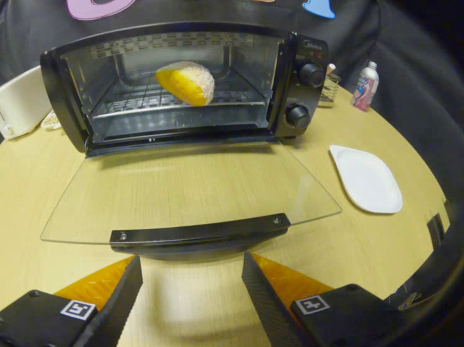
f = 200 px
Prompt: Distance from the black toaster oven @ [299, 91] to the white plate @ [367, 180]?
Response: 18.4 cm

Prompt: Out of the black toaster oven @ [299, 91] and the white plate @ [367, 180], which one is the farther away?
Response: the white plate

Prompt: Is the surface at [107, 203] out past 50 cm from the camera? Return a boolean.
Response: false

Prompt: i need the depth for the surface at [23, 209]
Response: 16.8 cm

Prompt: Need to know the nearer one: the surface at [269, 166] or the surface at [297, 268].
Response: the surface at [297, 268]

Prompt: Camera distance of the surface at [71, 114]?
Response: 16.7 cm

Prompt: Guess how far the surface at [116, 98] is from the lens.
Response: 26.5 cm

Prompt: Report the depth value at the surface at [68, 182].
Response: 21.2 cm

